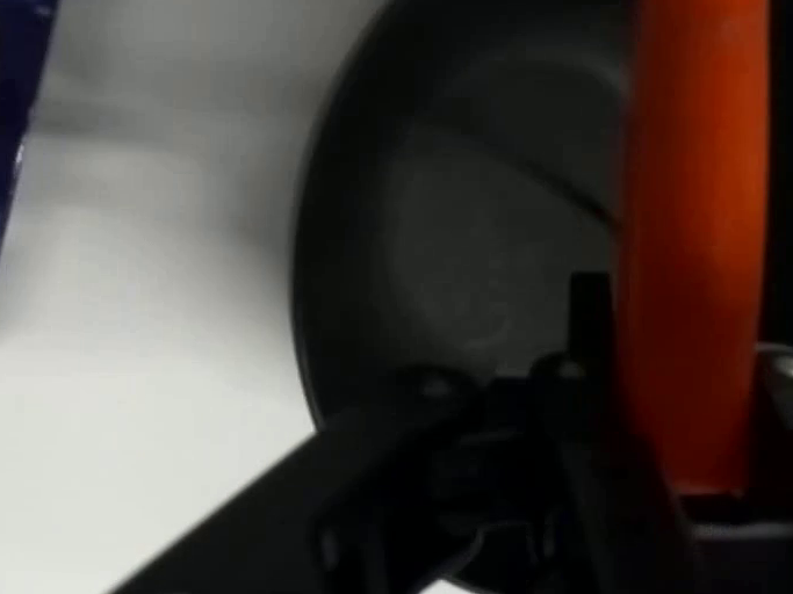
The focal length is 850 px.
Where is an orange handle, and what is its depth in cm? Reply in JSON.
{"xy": [698, 117], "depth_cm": 12.3}
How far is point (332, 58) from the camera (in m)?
0.23
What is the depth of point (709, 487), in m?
0.12
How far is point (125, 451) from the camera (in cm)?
24.2
